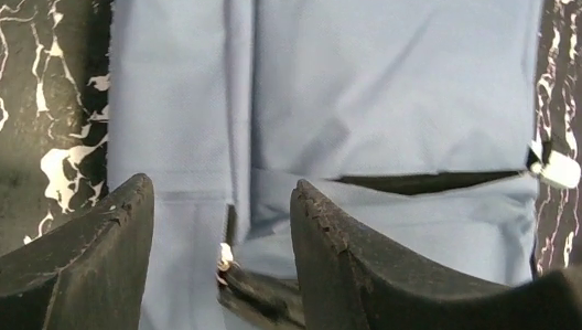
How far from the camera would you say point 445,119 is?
29.2 centimetres
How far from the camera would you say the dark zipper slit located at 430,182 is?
29.4 centimetres
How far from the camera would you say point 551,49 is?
55.7 centimetres
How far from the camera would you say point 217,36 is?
23.2 centimetres
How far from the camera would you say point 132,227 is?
11.4 centimetres
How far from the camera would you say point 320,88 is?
25.7 centimetres
